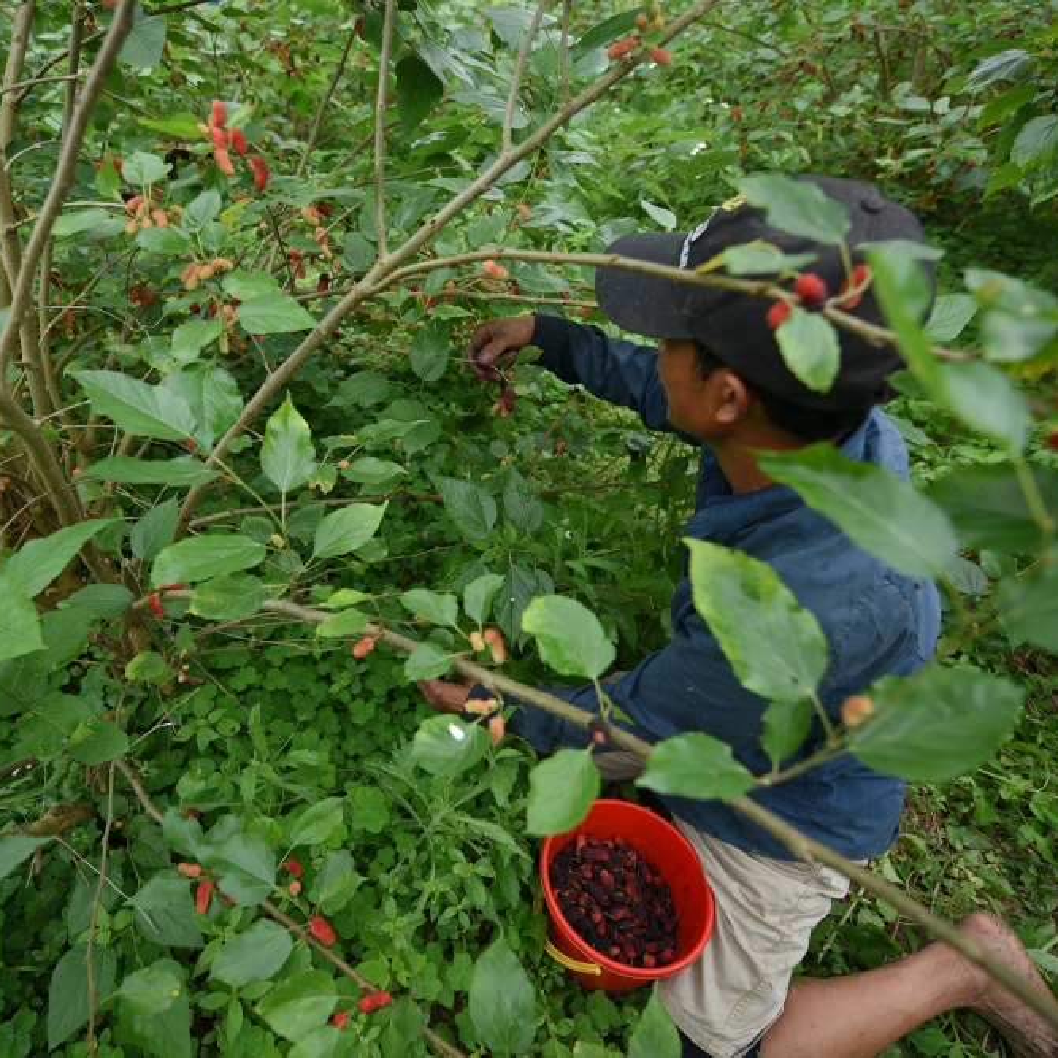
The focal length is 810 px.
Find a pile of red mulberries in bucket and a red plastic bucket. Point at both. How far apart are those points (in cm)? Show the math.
Pile of red mulberries in bucket: pixel (614, 901), depth ≈ 108.2 cm
Red plastic bucket: pixel (668, 868), depth ≈ 113.8 cm
Gap across the image ≈ 9.1 cm
Depth gap = 113.8 - 108.2 = 5.6 cm
Straight-line distance = √(gap across the image² + depth gap²) = √(9.1² + 5.6²) = 10.7 cm
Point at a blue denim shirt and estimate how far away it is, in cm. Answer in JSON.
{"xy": [698, 663], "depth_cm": 83.0}
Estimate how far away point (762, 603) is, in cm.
50.0
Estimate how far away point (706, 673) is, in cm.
82.5
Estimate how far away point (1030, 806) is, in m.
1.307
